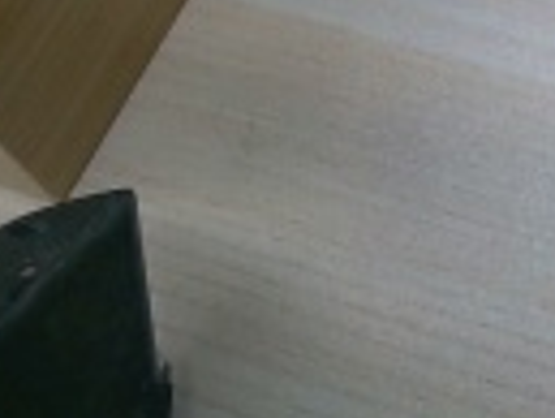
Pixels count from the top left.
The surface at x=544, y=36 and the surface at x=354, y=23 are 24 mm apart.
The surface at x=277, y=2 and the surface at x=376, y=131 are 24 mm apart.
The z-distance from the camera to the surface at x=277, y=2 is 123 mm.
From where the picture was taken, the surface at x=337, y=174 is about 111 mm away.
